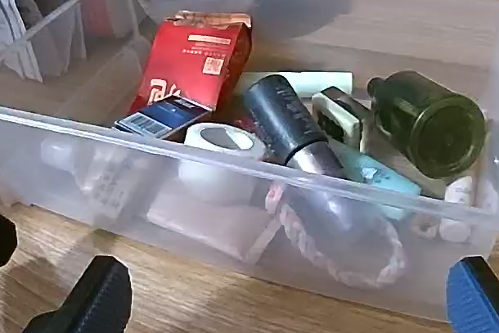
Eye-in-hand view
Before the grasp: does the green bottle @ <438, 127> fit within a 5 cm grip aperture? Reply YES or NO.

YES

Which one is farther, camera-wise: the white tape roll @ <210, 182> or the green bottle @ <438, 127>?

the green bottle

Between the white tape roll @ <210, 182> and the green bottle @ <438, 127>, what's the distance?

approx. 10.7 cm

